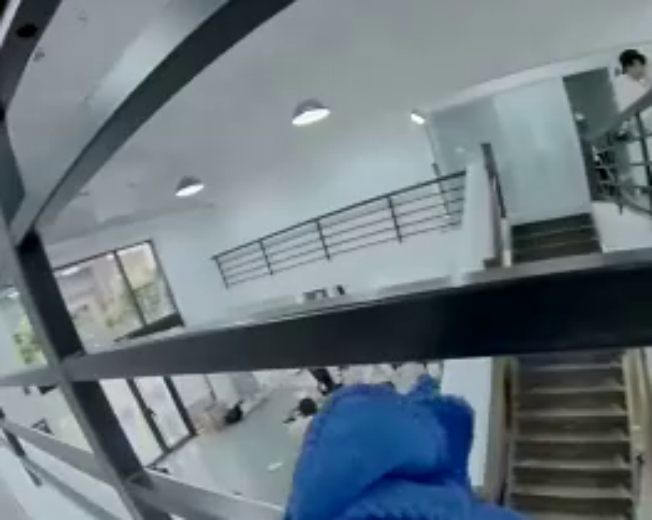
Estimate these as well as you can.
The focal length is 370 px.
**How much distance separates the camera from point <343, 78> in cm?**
Point <343, 78> sits about 624cm away.

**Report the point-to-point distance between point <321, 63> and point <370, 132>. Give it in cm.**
The distance is about 142cm.

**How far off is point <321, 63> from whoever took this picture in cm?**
Somewhere near 624cm.

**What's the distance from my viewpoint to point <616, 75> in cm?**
Maybe 567cm.

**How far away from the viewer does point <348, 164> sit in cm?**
Depth: 701cm.

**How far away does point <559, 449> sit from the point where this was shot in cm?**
I'd estimate 305cm.

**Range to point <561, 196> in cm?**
Roughly 645cm from the viewpoint.

